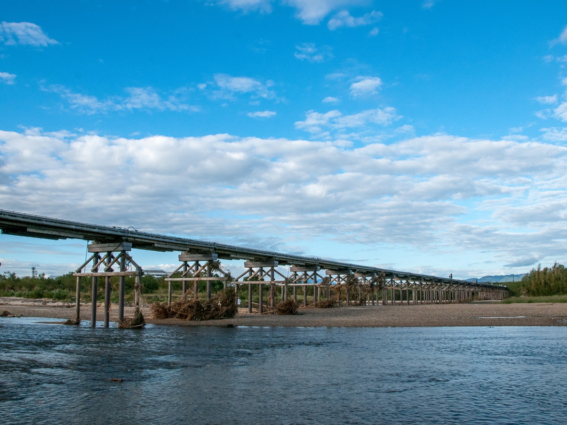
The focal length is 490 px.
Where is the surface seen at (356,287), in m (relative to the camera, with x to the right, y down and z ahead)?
(9.80, 10.11, 65.73)

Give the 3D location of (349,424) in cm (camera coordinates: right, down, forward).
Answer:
(118, 381, 874)

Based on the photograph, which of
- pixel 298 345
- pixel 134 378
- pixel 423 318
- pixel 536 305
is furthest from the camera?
pixel 536 305

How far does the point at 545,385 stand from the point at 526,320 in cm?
2285

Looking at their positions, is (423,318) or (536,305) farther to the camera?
(536,305)

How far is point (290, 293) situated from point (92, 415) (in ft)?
211

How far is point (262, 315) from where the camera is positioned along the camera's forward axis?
139ft

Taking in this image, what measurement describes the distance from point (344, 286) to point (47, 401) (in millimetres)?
55043

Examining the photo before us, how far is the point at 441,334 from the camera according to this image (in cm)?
2477

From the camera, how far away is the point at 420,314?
42.2 metres

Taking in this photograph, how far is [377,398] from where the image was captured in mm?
10727

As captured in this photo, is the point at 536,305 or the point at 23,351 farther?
the point at 536,305

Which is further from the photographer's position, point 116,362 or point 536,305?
point 536,305

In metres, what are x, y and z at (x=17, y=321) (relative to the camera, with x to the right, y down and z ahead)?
(-19.16, 7.90, 35.47)

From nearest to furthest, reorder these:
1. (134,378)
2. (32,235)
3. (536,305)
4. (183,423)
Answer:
(183,423) → (134,378) → (32,235) → (536,305)

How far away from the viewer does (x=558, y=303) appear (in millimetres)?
61978

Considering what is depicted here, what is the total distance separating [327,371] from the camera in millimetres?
14051

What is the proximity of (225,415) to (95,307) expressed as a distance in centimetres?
2418

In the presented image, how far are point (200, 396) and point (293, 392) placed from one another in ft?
6.95

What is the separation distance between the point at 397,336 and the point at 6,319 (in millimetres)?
30569

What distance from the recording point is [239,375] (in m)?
13.5

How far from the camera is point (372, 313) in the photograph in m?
44.8

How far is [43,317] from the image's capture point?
4184 cm
